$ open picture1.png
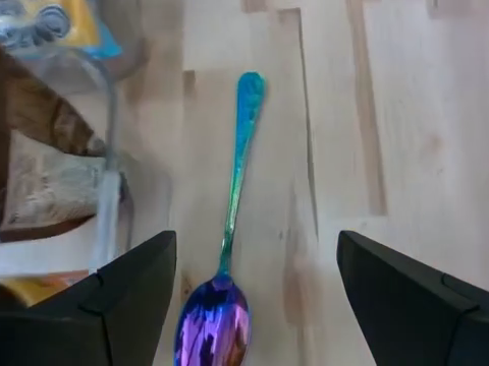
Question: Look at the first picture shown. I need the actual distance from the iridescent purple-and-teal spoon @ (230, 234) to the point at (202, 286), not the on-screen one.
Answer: The actual distance between the iridescent purple-and-teal spoon @ (230, 234) and the point at (202, 286) is close to 3.8 cm.

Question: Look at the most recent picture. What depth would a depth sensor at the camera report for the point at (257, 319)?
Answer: The distance from the camera to the point at (257, 319) is 19.9 cm.

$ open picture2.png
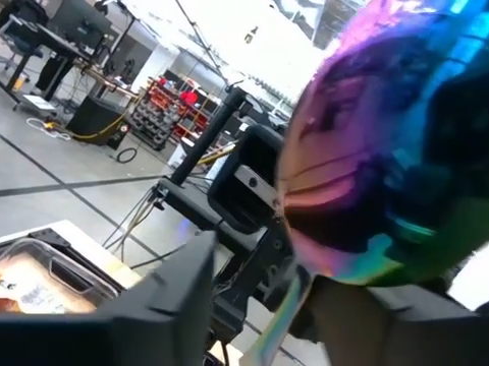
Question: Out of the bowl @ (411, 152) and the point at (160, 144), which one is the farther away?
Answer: Between the bowl @ (411, 152) and the point at (160, 144), the object deeper in the scene is the point at (160, 144).

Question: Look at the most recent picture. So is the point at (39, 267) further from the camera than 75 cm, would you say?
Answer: no

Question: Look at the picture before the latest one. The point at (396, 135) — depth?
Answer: The camera is separated from the point at (396, 135) by 21.7 cm.

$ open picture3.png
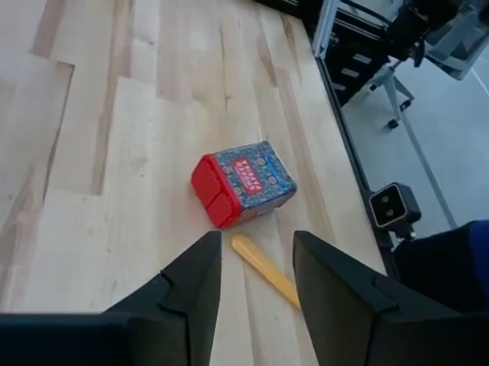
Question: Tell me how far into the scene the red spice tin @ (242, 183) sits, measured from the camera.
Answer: The red spice tin @ (242, 183) appears at a camera distance of 30.4 cm.

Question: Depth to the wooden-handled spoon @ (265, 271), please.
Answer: The depth of the wooden-handled spoon @ (265, 271) is 31.2 cm.

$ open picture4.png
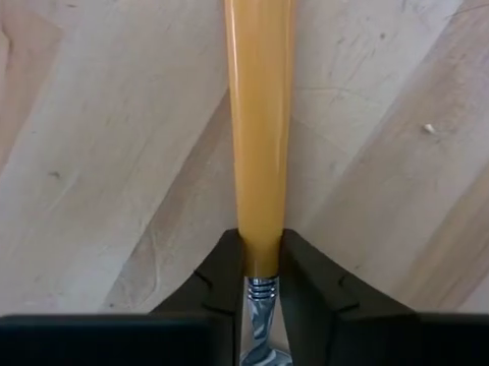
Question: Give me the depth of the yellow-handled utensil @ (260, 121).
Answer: The camera sees the yellow-handled utensil @ (260, 121) at a depth of 8.1 cm.

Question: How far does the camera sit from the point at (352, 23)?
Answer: Relative to the camera, the point at (352, 23) sits at a depth of 8.2 cm.

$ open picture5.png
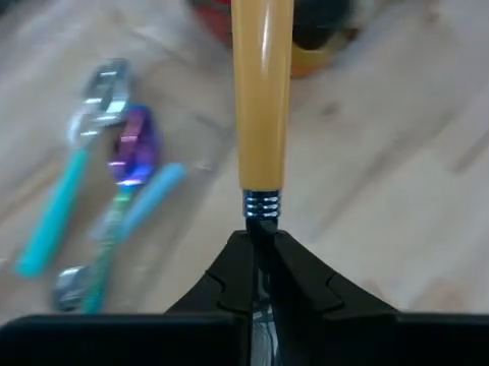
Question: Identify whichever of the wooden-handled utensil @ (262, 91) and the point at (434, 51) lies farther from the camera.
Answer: Of the wooden-handled utensil @ (262, 91) and the point at (434, 51), the more remote from the camera is the point at (434, 51).

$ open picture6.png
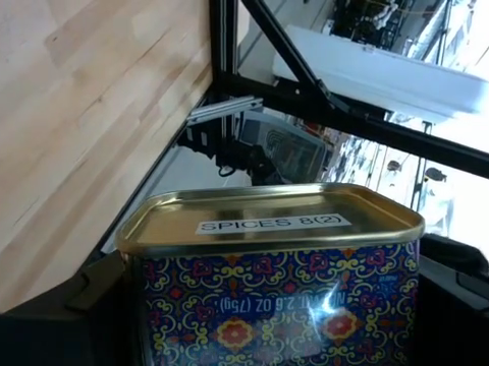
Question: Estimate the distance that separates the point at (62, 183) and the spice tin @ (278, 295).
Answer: Going straight from the point at (62, 183) to the spice tin @ (278, 295) covers 34.9 cm.

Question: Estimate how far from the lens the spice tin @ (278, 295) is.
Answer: The spice tin @ (278, 295) has a depth from the camera of 6.6 cm.

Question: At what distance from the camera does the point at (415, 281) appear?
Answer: The z-distance from the camera to the point at (415, 281) is 7.4 cm.

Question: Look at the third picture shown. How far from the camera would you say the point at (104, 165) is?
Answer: The point at (104, 165) has a depth from the camera of 29.8 cm.

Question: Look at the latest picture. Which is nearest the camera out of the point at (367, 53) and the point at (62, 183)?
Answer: Between the point at (367, 53) and the point at (62, 183), the one closer to the camera is the point at (62, 183).

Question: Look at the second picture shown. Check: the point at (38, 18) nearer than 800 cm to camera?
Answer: yes

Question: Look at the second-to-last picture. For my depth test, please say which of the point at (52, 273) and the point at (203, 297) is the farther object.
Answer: Between the point at (52, 273) and the point at (203, 297), the greater distance from the camera belongs to the point at (52, 273).

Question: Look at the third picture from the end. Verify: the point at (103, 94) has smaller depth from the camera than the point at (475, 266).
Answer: yes

